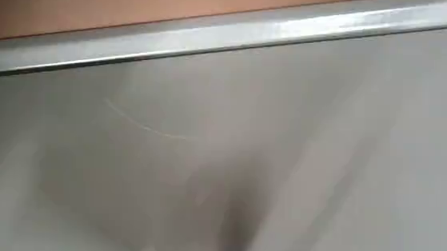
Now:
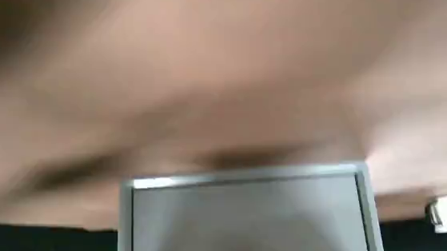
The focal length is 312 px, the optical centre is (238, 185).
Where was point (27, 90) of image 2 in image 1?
out of view
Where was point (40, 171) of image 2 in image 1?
out of view
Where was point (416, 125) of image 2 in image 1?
out of view
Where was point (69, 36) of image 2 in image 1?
out of view
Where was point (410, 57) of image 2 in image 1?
out of view
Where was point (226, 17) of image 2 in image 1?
out of view
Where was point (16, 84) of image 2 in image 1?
out of view
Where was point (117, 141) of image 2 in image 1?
out of view
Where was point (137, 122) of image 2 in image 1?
out of view
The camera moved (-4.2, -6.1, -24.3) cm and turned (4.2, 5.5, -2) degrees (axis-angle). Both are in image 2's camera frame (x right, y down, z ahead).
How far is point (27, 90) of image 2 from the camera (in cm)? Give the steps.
In image 1: out of view, so can't triangulate
Depth by eye ~ 21.0 cm
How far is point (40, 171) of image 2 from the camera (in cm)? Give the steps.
In image 1: out of view, so can't triangulate
Depth by eye ~ 37.1 cm
